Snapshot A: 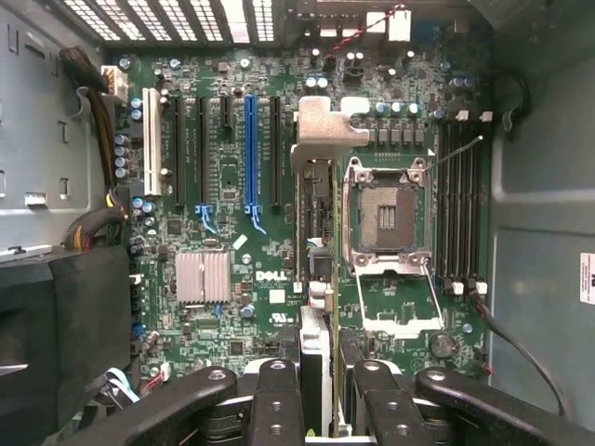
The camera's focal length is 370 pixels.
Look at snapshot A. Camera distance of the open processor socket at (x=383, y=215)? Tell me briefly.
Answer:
Maybe 31.5cm.
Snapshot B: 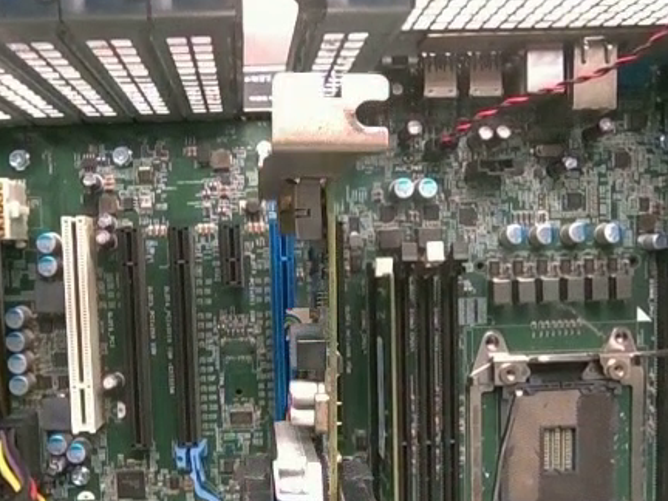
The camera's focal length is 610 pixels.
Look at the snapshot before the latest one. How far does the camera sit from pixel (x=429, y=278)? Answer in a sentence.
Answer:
It's roughly 29.6cm from the lens.
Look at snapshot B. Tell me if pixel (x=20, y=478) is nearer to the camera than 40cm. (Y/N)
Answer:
Y
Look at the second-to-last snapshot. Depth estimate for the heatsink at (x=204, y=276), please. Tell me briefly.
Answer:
30.7cm.
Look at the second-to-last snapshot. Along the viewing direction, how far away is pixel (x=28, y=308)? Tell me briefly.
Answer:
Maybe 18.8cm.
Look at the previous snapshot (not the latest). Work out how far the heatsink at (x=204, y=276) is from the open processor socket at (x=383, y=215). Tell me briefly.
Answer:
Somewhere around 16.1cm.
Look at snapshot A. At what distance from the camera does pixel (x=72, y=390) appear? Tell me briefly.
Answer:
Close to 21.4cm.
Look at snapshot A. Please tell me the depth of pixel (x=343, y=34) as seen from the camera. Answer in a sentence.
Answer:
I'd say 29.4cm.
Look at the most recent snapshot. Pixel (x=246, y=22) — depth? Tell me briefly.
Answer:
Roughly 15.1cm from the viewpoint.
